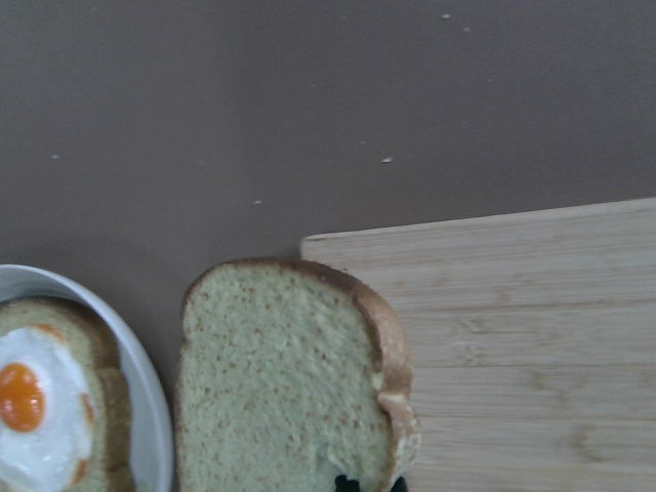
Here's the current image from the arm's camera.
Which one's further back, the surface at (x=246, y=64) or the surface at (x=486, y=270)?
The surface at (x=246, y=64)
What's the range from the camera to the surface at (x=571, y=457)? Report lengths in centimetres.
Approximately 19.0cm
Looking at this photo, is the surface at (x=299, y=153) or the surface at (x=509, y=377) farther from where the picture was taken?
The surface at (x=299, y=153)
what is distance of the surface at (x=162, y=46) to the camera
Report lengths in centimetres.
Approximately 26.6cm
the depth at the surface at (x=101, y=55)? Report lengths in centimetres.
Approximately 27.9cm
